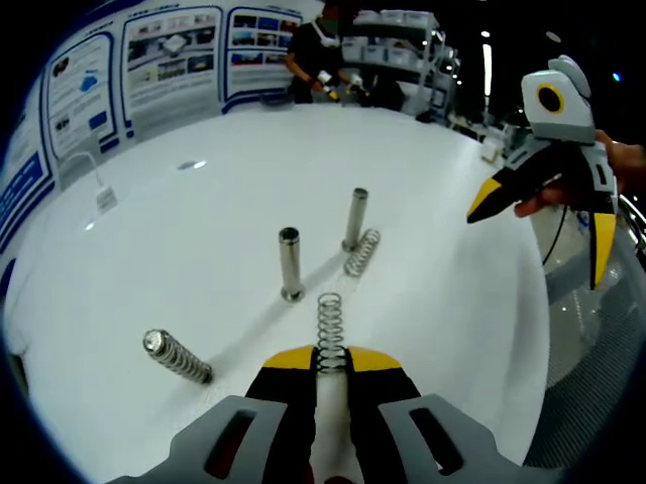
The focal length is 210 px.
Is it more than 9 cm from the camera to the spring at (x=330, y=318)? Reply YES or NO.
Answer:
YES
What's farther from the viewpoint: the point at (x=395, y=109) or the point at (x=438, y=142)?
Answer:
In this photo, of the point at (x=395, y=109) and the point at (x=438, y=142), the more distant one is the point at (x=395, y=109).
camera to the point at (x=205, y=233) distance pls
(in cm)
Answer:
The distance between the lens and the point at (x=205, y=233) is 19.1 cm.
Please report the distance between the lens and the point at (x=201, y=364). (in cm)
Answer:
In camera coordinates, the point at (x=201, y=364) has a depth of 9.3 cm.
